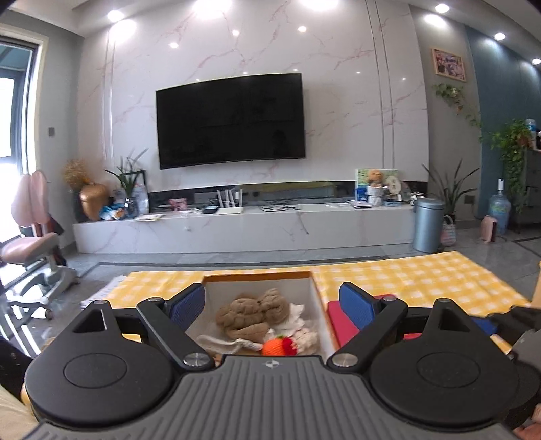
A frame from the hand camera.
Relative to the camera, point (225,225) sits at a depth of 1.84 metres.
Point (243,48) has a depth from the camera of 1.67 metres.
Judging by eye, point (130,62) is 1.66 metres from the camera.
